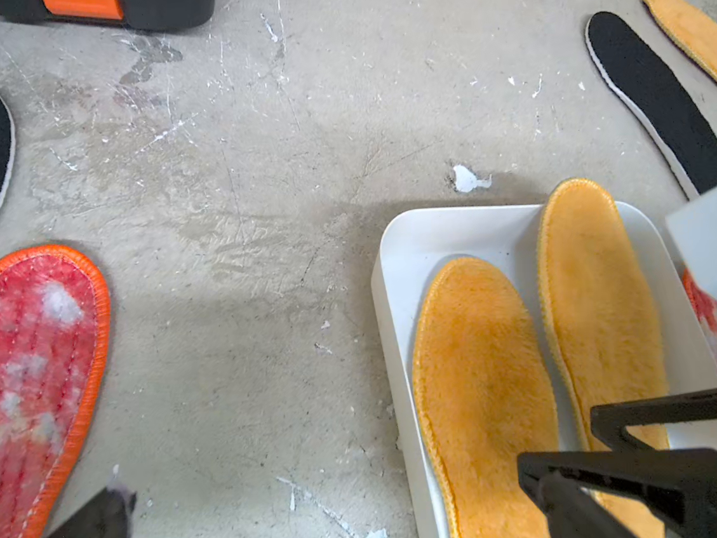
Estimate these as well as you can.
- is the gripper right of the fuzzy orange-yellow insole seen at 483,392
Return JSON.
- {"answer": false}
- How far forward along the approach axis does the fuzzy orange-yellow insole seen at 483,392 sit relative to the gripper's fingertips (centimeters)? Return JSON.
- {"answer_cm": 10.9}
